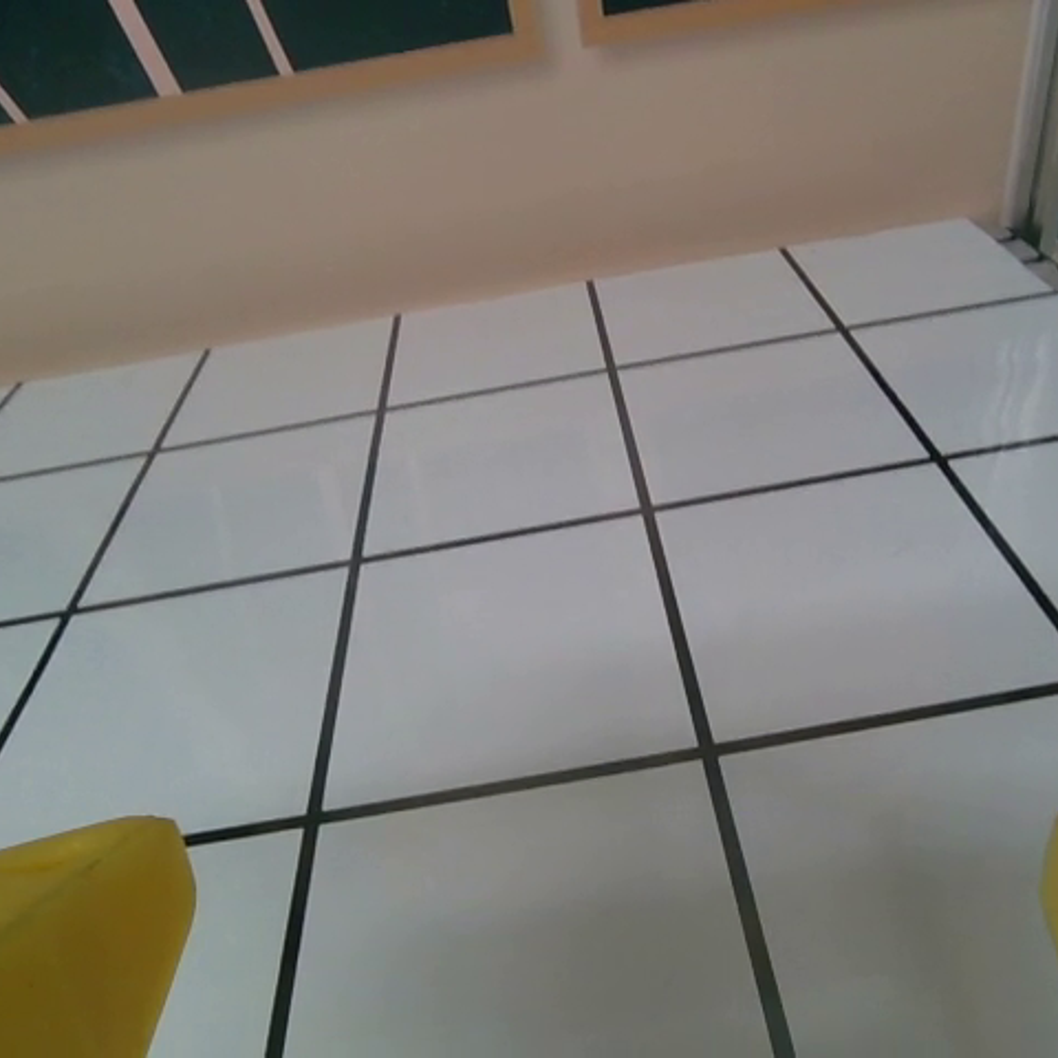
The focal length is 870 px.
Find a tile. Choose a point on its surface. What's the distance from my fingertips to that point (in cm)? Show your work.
Where the fingertips would meet: at (616, 859), depth ≈ 9.3 cm
Tile: at (560, 920), depth ≈ 18.7 cm
Ahead = object depth - fingertip depth = 18.7 - 9.3 = 9.4 cm
Right of the fingertips ≈ -1.0 cm
Down from the fingertips ≈ 4.8 cm
Straight-line distance = √(ahead² + right² + down²) = √(9.4² + (-1.0)² + 4.8²) = 10.6 cm
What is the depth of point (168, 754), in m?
0.239
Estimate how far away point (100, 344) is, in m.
0.474
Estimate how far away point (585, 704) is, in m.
0.232
